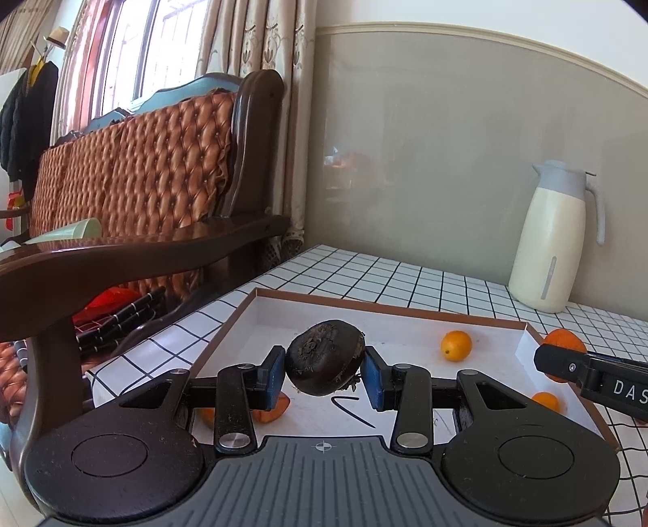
With scissors working up from the picture's bottom, which of the dark wrinkled fruit at (325, 357) or the cream thermos jug at (547, 258) do they reach first?
A) the cream thermos jug
B) the dark wrinkled fruit
-> B)
Does reaching the dark wrinkled fruit at (325, 357) with the camera take a longer move than reaching the small orange fruit at (457, 343)?
A) yes
B) no
-> B)
Looking through the camera, which side of the dark wrinkled fruit at (325, 357) does the cream thermos jug at (547, 258) sit on, right or left?
A) right
B) left
-> A)
At a constant speed, which of the dark wrinkled fruit at (325, 357) or the cream thermos jug at (547, 258) would the camera reach sooner if heading straight for it?
A) the dark wrinkled fruit
B) the cream thermos jug
-> A)
Which has fewer pixel columns between it and the image's left edge: the small orange fruit at (457, 343) or the dark wrinkled fruit at (325, 357)?
A) the dark wrinkled fruit
B) the small orange fruit
-> A)
